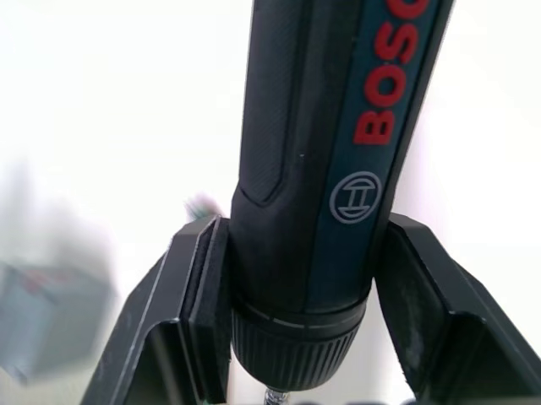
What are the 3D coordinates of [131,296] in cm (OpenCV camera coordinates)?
(-2.7, 1.9, 6.3)

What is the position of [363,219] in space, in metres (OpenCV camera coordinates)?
(0.019, 0.004, 0.067)

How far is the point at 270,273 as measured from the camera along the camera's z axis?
7.2 cm

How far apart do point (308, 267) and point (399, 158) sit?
1.13 inches

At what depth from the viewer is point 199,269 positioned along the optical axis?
0.066m

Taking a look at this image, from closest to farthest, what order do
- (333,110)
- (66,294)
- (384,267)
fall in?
(333,110) → (384,267) → (66,294)

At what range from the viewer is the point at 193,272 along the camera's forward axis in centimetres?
6.5

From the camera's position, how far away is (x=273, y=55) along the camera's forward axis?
0.059m

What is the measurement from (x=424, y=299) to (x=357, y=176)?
0.092ft

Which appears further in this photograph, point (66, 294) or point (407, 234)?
point (66, 294)

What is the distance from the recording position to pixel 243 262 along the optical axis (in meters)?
0.075

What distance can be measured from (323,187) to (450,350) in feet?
0.127

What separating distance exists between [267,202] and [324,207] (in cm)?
1.2

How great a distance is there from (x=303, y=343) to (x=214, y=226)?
35 mm

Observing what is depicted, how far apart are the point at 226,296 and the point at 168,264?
0.015 m

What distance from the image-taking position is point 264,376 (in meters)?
0.087

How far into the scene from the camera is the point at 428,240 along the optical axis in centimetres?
7.3

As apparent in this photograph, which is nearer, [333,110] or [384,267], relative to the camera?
[333,110]

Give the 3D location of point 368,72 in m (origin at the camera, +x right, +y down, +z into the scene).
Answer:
(0.016, -0.021, 0.055)

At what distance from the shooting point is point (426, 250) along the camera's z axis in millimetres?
70

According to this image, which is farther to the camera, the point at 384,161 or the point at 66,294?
the point at 66,294

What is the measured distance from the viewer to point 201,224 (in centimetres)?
8.2

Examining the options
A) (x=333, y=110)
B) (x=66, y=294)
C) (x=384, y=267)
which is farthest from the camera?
(x=66, y=294)
